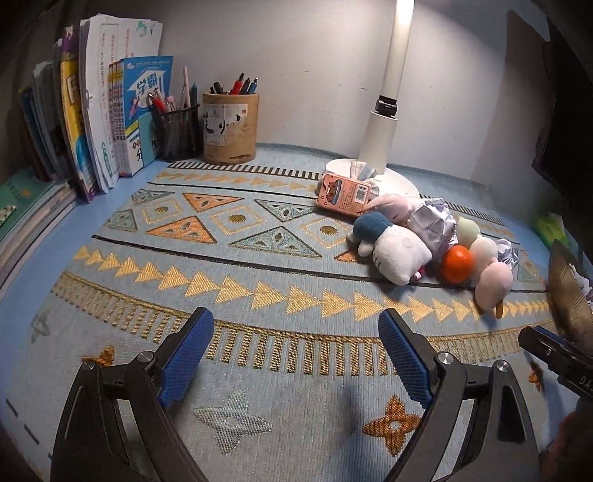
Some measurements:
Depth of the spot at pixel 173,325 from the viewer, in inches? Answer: 5.6 inches
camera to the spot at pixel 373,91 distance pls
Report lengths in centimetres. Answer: 32.3 centimetres
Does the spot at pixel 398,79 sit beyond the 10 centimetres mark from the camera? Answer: yes
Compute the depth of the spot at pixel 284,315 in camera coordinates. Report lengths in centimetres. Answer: 16.2 centimetres
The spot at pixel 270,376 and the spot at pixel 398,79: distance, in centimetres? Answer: 40.0 centimetres
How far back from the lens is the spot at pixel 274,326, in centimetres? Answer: 15.4 centimetres
